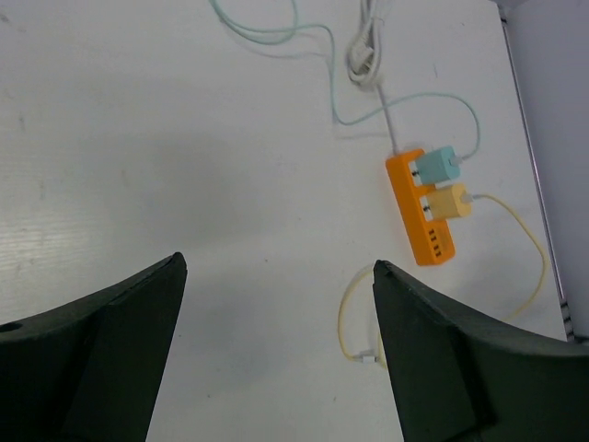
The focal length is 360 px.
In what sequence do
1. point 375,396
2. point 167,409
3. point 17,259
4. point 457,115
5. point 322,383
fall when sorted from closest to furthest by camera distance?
point 17,259 → point 167,409 → point 322,383 → point 375,396 → point 457,115

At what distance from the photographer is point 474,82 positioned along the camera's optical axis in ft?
2.096

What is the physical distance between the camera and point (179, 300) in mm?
145

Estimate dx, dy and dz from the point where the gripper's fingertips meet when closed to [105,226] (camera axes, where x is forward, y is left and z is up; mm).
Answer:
(167, 160, 14)

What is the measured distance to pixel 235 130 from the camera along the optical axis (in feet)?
1.280

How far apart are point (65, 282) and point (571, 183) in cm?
86.8

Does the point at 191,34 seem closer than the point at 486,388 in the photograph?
No

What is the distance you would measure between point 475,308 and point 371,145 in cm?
30.7

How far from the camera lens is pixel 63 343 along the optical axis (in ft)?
0.235

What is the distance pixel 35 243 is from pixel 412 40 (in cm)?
57.4

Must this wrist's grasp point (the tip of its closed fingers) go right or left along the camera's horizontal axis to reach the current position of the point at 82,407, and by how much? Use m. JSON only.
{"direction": "left", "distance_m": 0.041}

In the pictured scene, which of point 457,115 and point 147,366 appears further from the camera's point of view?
point 457,115

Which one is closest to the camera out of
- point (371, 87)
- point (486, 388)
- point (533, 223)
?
point (486, 388)

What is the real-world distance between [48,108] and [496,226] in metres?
0.650

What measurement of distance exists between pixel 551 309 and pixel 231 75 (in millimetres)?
708

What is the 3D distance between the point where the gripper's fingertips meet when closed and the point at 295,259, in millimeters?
261

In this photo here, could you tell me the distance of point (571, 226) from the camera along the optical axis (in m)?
0.725

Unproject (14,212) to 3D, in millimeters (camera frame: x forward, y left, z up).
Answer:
(284, 222, 9)

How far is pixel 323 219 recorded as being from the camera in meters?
0.435

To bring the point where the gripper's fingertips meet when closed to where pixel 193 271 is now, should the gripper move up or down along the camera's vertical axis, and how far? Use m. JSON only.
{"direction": "down", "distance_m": 0.029}

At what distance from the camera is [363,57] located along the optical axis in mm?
470

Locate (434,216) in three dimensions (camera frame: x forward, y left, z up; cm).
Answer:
(48.4, -19.1, 0.9)

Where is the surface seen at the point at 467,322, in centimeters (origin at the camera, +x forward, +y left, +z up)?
(8.3, -4.0, -2.3)

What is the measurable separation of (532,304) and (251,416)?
1.824 ft

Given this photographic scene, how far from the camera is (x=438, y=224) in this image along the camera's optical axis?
0.491m

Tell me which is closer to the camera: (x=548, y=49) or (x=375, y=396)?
(x=375, y=396)

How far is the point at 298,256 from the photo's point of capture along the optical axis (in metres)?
0.412
